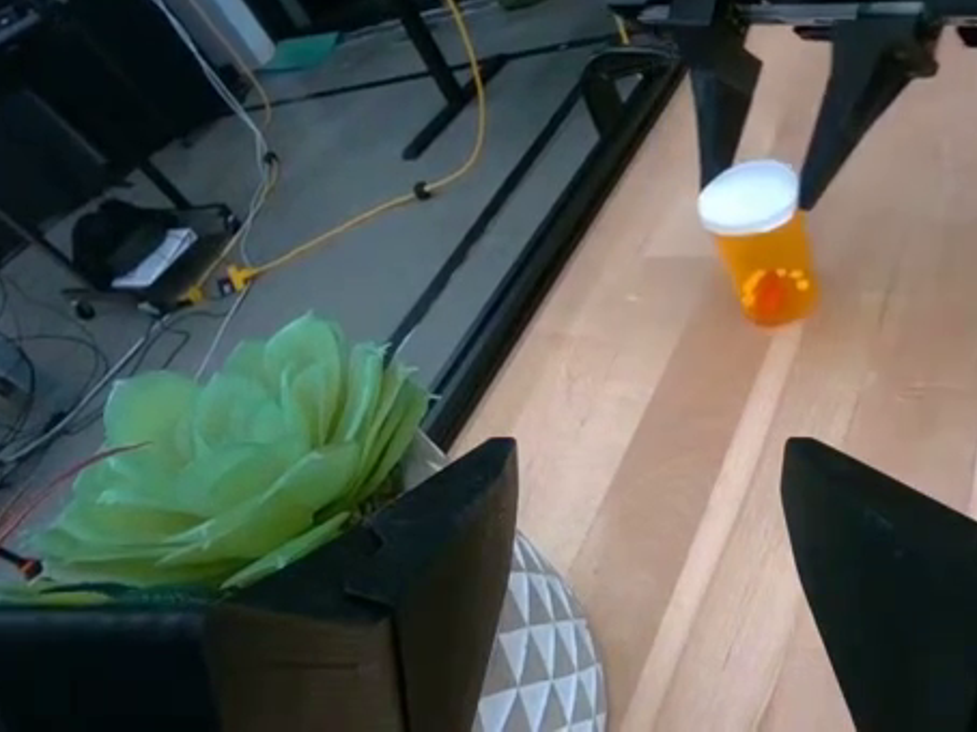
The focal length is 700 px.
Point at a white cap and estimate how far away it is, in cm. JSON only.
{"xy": [749, 196], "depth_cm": 30.6}
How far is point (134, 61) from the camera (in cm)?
390.5
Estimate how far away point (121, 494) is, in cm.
15.6
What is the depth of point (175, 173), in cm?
422.5
